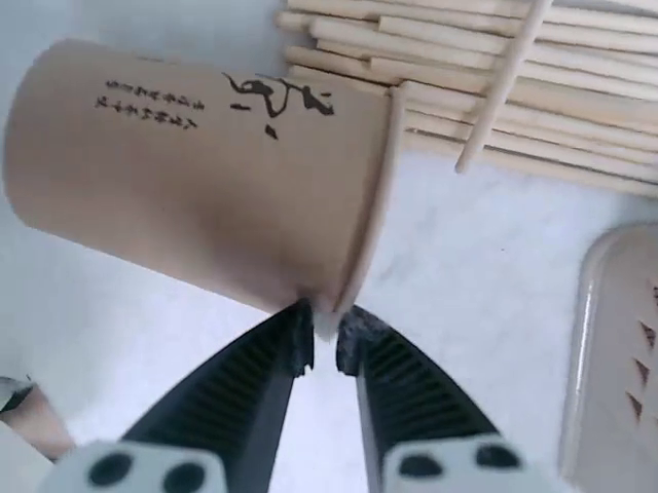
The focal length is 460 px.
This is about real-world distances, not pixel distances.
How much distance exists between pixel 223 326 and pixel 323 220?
0.077 metres

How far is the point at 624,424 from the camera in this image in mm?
180

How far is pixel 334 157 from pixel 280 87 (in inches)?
1.01

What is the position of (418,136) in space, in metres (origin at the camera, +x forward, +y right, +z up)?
(0.161, 0.028, 0.039)

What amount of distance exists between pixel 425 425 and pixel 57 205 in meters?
0.115

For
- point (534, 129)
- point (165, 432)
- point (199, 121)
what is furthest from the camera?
point (534, 129)

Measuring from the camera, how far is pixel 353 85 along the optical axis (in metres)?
0.153

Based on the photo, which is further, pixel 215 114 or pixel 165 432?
pixel 215 114

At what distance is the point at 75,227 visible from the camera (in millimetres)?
136

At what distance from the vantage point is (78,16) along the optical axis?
0.139 meters

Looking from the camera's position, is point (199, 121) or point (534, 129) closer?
point (199, 121)

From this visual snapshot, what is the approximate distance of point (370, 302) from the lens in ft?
0.610

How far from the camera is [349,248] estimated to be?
0.127 m

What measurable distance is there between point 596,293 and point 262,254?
0.145 m

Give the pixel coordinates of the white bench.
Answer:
(495, 257)

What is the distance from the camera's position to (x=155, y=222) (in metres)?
0.129

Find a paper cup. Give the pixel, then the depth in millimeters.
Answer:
[195, 195], 125 millimeters

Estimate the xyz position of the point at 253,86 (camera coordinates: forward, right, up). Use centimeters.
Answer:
(12.7, -2.3, 4.4)

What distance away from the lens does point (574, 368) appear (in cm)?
20.7
